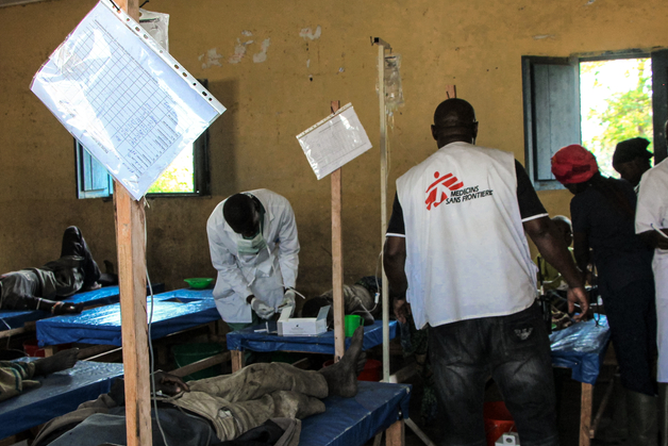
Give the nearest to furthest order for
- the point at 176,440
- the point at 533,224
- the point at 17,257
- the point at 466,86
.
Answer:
the point at 176,440, the point at 533,224, the point at 466,86, the point at 17,257

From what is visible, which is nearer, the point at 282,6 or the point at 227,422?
the point at 227,422

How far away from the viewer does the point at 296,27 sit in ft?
18.3

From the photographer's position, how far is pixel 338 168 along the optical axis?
307cm

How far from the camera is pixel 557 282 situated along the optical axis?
438 cm

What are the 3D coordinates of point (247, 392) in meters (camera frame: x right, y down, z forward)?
(-0.29, 0.57, 2.61)

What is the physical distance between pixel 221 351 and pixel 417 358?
107cm

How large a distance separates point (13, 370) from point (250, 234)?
1315 mm

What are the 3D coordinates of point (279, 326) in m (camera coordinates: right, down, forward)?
(-0.26, 0.48, 3.59)

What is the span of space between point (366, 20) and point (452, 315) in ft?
10.2

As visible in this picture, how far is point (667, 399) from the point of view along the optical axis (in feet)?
10.9

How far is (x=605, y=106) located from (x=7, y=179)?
5.69 meters

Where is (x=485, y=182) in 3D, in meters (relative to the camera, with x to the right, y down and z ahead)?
(0.52, -0.14, 2.71)

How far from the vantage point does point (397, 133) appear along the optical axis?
536cm

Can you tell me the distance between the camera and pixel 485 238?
271cm

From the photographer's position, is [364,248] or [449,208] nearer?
[449,208]

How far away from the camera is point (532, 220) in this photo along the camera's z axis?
2.73 m

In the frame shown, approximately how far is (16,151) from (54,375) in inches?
144

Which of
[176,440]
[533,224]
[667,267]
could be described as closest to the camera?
[176,440]

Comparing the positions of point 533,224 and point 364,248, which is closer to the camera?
point 533,224

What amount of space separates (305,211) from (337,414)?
9.98 feet

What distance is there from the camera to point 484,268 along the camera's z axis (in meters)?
2.72

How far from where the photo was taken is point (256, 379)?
8.67ft
